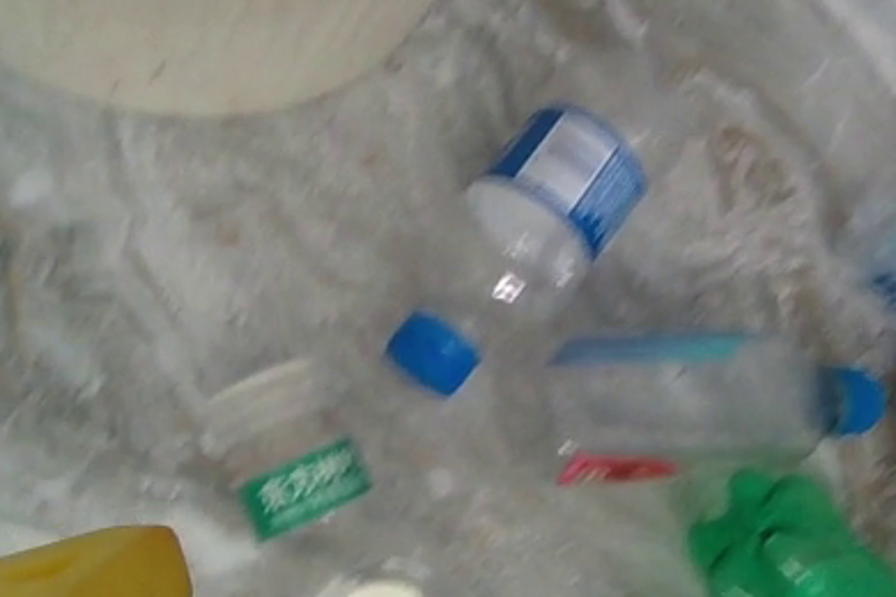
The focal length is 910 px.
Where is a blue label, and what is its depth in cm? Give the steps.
Location: (566, 159)
Opposite edges: (522, 132), (629, 212)
Size in pixels = sqrt((629 - 522)^2 + (212 - 132)^2) = 134 px
Real size: about 5.1 cm
Depth = focal length * real size / size in pixels = 910 * 5.1 / 134 = 34.6 cm
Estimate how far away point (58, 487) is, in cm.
28.7
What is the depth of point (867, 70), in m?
0.51
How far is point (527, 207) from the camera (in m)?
0.33
